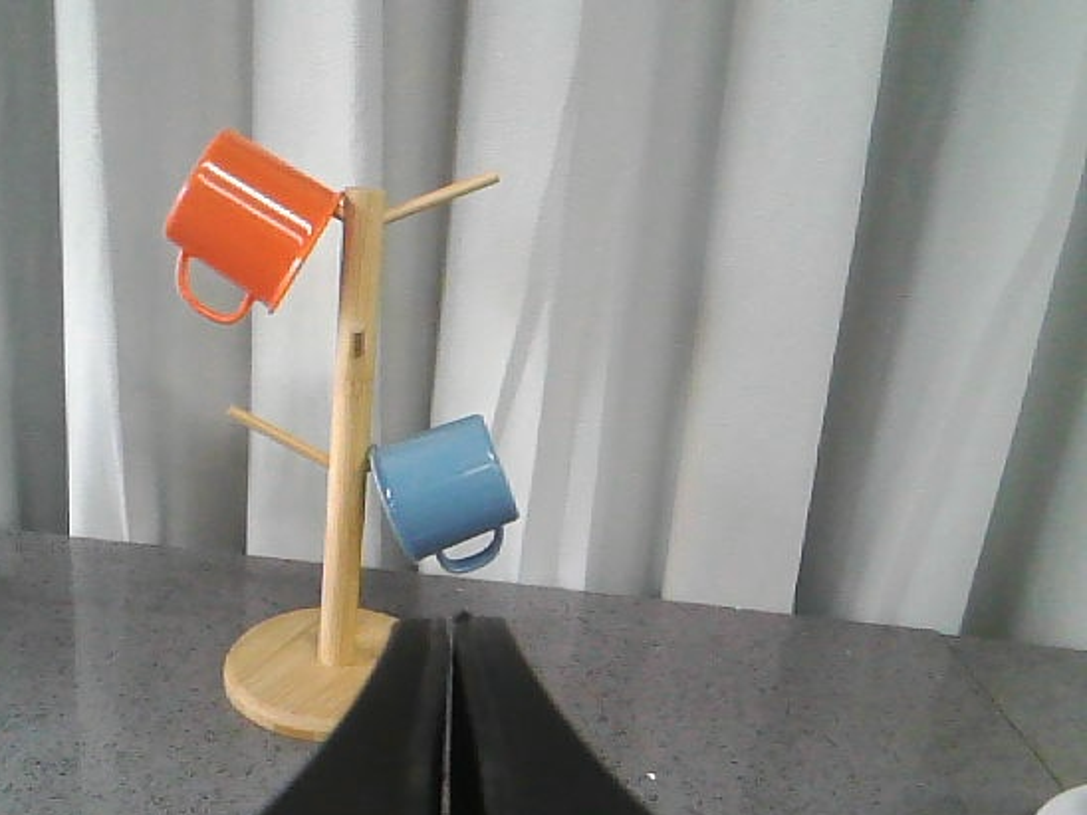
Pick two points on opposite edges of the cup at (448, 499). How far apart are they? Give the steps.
Actual span ~ 6.7 cm
Edges: (389, 519), (506, 481)
Span in pixels = sqrt((506 - 389)**2 + (519 - 481)**2) = 123 px
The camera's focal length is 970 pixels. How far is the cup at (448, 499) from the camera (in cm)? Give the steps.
Distance = focal length * actual span / span in pixels = 970 * 6.7 / 123 = 52.8 cm
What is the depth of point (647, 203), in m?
0.642
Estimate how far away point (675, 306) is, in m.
0.679
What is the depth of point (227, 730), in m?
0.537
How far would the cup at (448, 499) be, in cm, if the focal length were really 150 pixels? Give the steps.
Distance = focal length * actual span / span in pixels = 150 * 6.7 / 123 = 8.2 cm
